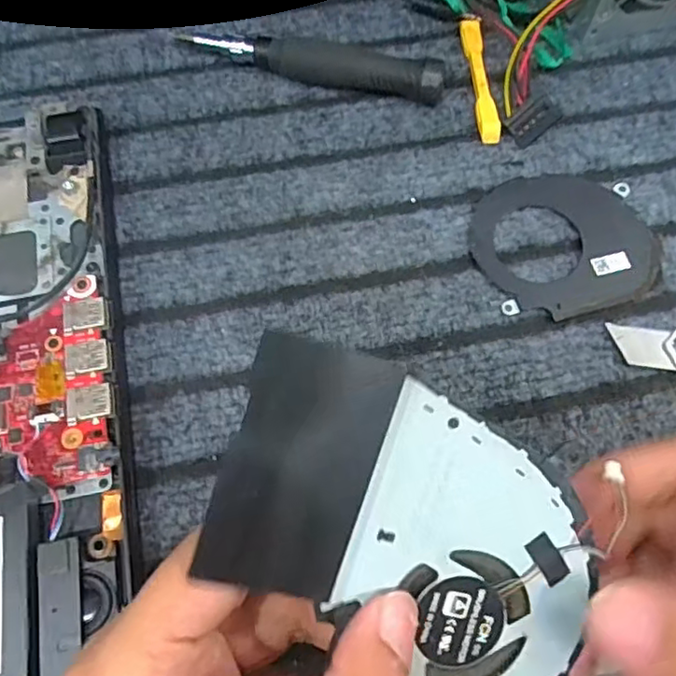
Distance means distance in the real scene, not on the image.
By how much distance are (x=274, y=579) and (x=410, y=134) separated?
23.2cm

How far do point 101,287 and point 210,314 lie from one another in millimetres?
47

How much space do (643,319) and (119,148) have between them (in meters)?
0.261

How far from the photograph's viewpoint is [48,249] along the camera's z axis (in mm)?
270

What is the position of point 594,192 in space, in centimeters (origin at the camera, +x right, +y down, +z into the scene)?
(12.2, -6.9, 29.2)

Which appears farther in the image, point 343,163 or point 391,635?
point 343,163

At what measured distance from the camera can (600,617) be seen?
15.2 centimetres

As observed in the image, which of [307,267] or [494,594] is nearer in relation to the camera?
[494,594]

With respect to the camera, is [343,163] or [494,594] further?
[343,163]

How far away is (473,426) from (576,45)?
266 millimetres

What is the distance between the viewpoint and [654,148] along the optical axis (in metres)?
0.304

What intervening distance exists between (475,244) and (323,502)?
16.7 centimetres

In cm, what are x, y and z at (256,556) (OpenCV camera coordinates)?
(-2.0, 5.4, 15.1)

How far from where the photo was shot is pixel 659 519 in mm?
197

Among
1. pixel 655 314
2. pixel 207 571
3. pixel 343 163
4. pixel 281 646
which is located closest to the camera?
pixel 207 571

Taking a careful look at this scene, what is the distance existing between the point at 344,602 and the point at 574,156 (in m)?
0.243

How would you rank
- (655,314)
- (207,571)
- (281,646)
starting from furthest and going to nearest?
1. (655,314)
2. (281,646)
3. (207,571)

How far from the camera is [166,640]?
5.55 inches

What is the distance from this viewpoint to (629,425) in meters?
0.252

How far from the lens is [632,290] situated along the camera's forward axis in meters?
0.274

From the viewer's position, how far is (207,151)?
1.003 feet

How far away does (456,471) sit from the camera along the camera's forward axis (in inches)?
6.33

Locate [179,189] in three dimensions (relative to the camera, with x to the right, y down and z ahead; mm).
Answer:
(-77, -72, 297)
